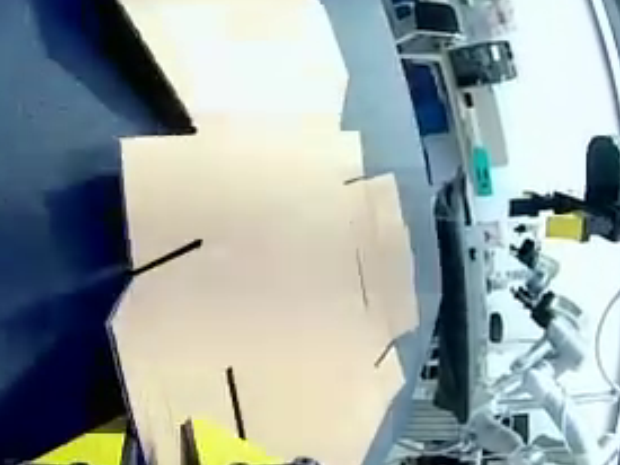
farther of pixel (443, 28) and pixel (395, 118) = Pixel (443, 28).
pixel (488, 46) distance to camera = 3.947 m.
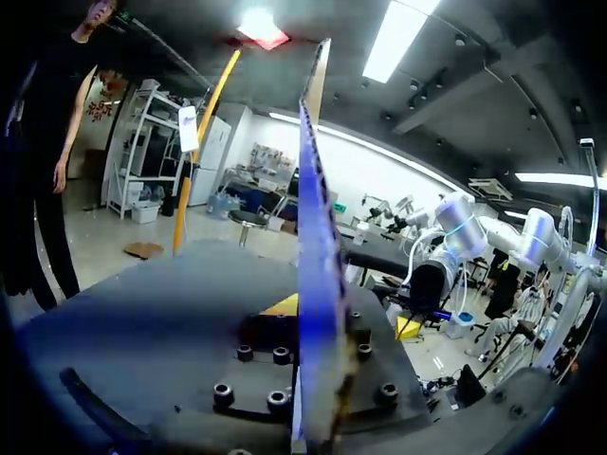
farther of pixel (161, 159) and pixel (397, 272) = Pixel (161, 159).
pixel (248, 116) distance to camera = 4.436 m.
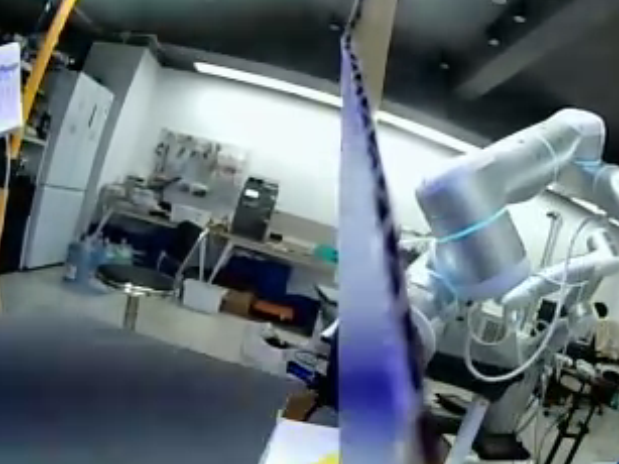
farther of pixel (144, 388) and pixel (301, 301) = Pixel (301, 301).
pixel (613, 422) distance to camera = 3.646 m.
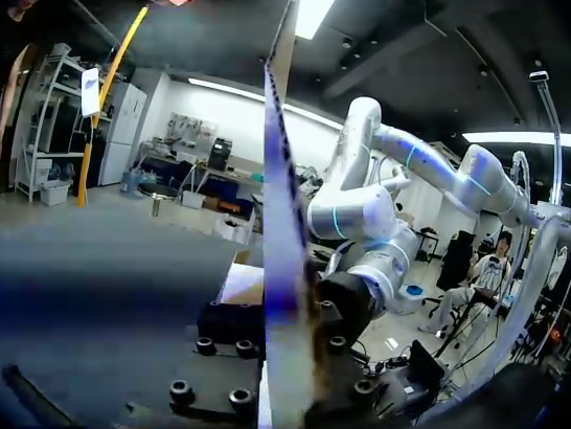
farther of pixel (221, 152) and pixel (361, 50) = Pixel (221, 152).
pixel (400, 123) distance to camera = 4.931 m.
